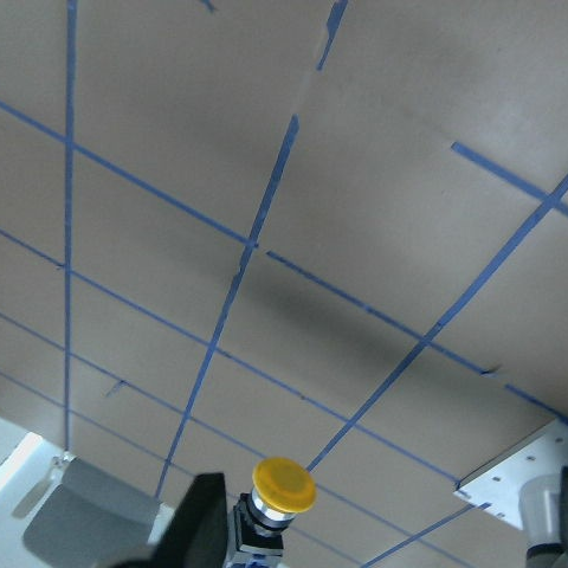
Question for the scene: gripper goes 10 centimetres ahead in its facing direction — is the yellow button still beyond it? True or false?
True.
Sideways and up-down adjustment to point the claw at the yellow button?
Approximately 6.5 centimetres left and 13.8 centimetres down.
